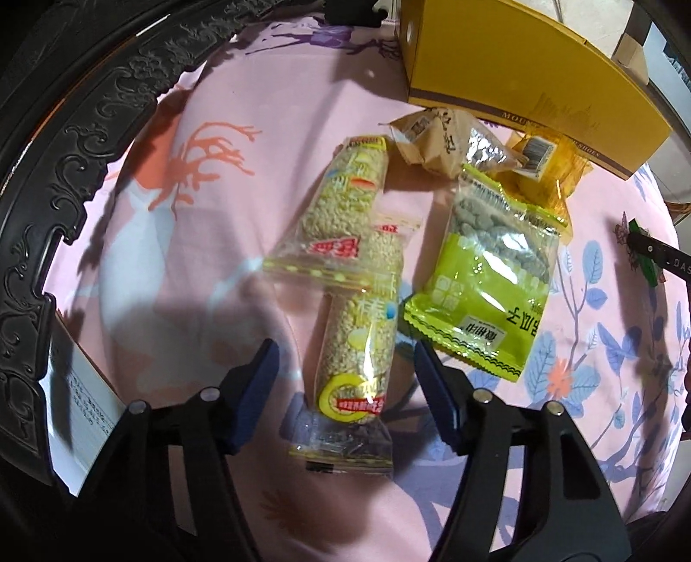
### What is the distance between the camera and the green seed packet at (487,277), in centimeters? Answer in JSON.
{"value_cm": 12}

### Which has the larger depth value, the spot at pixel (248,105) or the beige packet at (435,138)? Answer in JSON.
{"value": "spot at pixel (248,105)"}

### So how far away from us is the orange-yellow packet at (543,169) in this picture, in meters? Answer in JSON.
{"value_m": 0.13}

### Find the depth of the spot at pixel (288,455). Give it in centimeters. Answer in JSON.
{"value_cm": 11}

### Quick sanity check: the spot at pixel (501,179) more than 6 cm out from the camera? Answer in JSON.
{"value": true}

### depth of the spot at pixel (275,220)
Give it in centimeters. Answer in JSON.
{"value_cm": 15}

